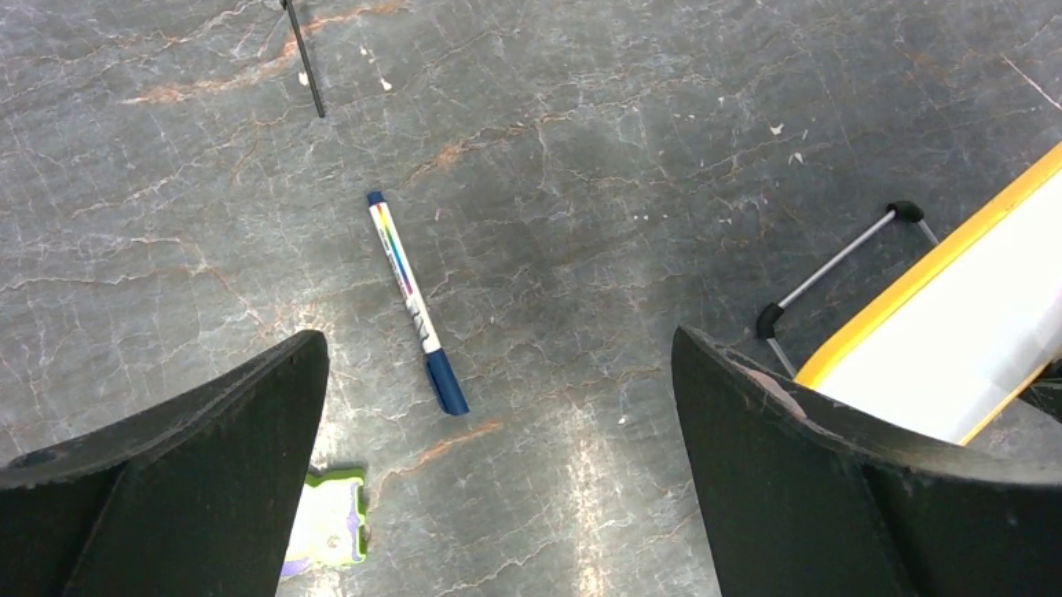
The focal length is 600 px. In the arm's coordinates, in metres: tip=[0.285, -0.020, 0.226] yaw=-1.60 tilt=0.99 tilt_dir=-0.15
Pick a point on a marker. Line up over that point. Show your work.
Marker: at (445, 383)
Where the gripper would land: (437, 332)
Offset right in the image: about 0.005 m
Offset up in the image: about -0.030 m
Image right, in the arm's axes = (cos(yaw), sin(yaw)) = (cos(-1.60), sin(-1.60)) = (-0.029, -1.000)
Image up, in the arm's axes = (-sin(yaw), cos(yaw)) = (1.000, -0.029)
Move = offset right * image right + offset up * image up = 0.005 * (-0.029, -1.000) + (-0.030) * (1.000, -0.029) = (-0.030, -0.004) m
New position = tip + move = (0.285, -0.020) + (-0.030, -0.004) = (0.255, -0.024) m
Distance to move = sqrt((-0.030)^2 + (-0.004)^2) = 0.030 m
Lined up already (within 0.02 m)? 0.030 >= 0.02, so no
